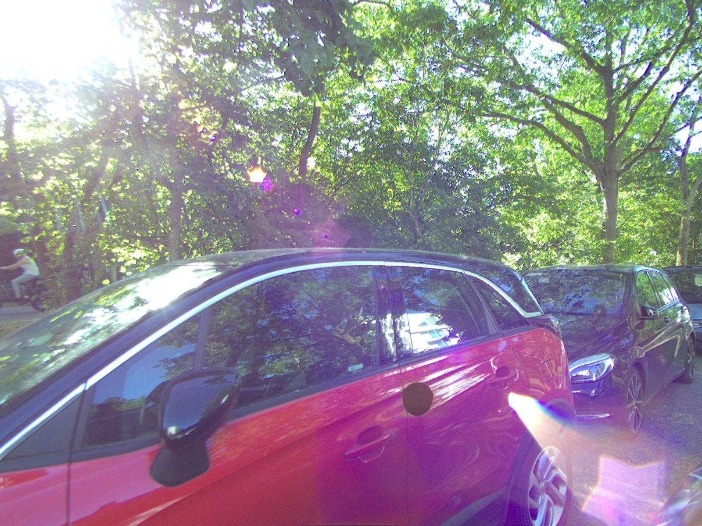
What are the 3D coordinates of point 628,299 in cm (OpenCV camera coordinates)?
(281, 35, 440)

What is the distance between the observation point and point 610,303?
4.46 m

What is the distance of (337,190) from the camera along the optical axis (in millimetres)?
10781

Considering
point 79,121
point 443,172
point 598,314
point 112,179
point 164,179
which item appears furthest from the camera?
point 443,172

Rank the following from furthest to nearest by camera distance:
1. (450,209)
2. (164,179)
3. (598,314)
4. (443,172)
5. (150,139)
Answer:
(443,172), (450,209), (164,179), (150,139), (598,314)

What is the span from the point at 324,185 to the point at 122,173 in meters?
4.41

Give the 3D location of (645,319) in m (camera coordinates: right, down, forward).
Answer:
(2.92, 0.54, 4.30)

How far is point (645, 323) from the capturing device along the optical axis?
14.0 feet

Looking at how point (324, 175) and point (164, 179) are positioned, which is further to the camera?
point (324, 175)

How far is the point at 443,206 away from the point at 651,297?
3.71 meters

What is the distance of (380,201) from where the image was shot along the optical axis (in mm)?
11887

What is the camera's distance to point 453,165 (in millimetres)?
10158

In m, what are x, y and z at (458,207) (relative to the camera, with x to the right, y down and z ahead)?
(1.97, -0.97, 7.98)

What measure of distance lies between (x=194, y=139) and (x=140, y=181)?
514cm

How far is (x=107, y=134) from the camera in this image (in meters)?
4.64

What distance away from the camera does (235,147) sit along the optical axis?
4.60 metres

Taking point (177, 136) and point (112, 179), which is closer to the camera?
point (177, 136)

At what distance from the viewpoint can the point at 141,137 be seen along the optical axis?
5203 millimetres

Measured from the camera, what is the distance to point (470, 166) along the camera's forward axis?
10346mm

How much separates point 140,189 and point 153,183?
59 centimetres

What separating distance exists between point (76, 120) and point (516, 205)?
31.1ft

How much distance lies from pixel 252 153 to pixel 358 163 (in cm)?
520

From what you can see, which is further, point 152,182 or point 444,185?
point 444,185
